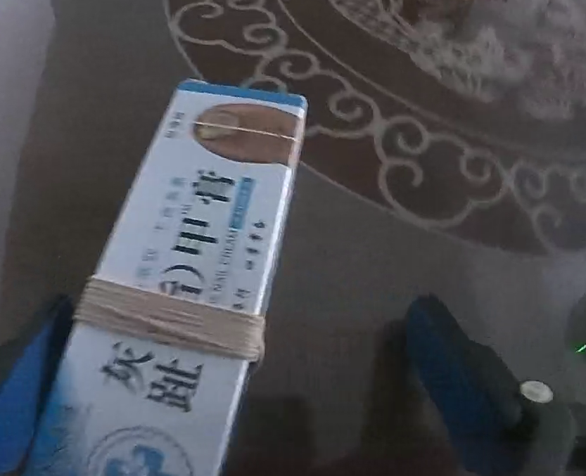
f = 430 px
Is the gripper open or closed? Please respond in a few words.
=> The gripper is open.
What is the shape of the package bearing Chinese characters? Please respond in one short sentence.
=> The package is a long, narrow rectangular box.
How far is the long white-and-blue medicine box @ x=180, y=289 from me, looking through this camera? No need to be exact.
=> 10 cm
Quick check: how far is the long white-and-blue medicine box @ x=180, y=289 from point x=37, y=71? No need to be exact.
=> 13 cm
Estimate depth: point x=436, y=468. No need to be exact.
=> 11 cm
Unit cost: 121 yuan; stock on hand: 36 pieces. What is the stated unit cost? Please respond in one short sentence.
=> The stated unit cost is 121 yuan.
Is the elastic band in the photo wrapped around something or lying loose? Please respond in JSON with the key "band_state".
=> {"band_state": "wrapped around something"}
